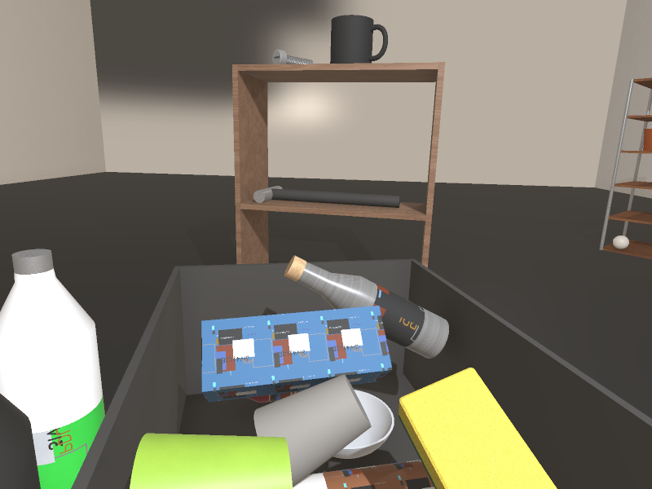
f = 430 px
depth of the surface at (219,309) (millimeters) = 696
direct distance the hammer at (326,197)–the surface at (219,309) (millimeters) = 352
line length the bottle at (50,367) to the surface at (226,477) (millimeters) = 222
